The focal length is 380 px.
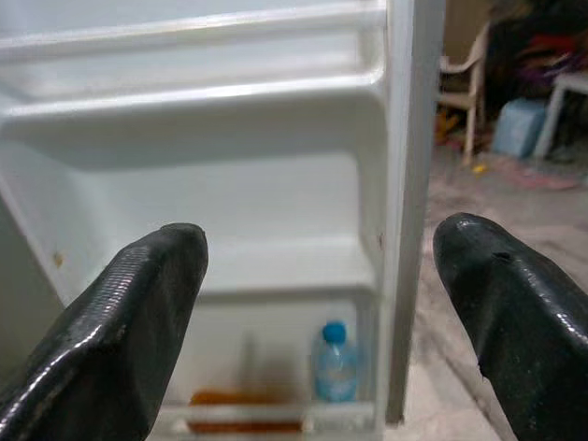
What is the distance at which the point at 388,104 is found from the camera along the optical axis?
1.014 feet

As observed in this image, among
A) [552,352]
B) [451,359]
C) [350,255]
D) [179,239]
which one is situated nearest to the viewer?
[552,352]

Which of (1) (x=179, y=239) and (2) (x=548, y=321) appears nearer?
(2) (x=548, y=321)

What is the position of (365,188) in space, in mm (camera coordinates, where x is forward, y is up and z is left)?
(405, 34, -76)

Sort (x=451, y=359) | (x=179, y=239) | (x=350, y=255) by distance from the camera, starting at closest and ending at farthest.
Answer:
1. (x=179, y=239)
2. (x=350, y=255)
3. (x=451, y=359)

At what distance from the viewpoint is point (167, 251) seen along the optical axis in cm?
7.8

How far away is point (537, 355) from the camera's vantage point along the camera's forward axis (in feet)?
0.211

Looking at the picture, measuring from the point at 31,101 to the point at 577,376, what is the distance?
431 millimetres

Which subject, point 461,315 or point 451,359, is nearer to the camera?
point 461,315

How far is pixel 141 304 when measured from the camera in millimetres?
65

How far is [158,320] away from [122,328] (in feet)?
0.037

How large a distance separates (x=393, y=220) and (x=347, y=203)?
0.256ft

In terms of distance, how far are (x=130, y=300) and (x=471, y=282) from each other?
7.0 centimetres

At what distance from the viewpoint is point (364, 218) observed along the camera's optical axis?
1.420 ft

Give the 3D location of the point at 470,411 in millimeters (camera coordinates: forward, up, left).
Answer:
(894, -455, -420)

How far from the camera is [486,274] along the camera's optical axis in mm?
79

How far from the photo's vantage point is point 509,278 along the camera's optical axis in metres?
0.072

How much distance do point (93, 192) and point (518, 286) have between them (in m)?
0.439

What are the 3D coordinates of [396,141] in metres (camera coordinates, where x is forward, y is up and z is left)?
(0.317, 0.066, -0.086)

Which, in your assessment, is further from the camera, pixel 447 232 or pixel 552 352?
pixel 447 232

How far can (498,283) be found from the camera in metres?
0.075

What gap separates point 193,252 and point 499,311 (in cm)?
6.9

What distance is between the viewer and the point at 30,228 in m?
0.373
